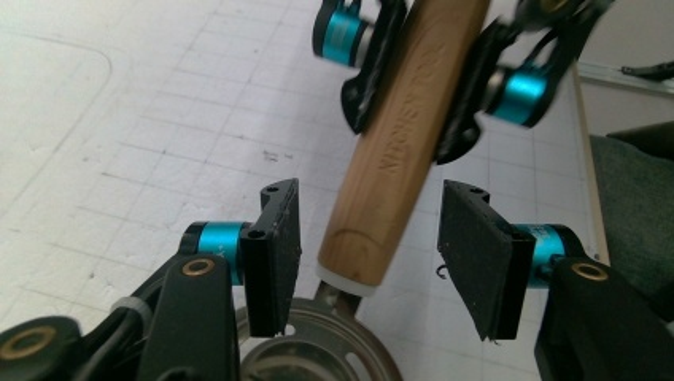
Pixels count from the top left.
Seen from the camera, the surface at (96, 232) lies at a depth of 15.6cm.
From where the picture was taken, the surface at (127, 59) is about 21.5cm away.
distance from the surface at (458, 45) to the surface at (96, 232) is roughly 16.7cm
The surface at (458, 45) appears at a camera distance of 9.3cm.
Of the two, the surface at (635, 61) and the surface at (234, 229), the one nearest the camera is the surface at (234, 229).
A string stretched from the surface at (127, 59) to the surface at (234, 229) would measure 19.5cm.
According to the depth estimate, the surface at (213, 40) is 22.4cm from the camera.
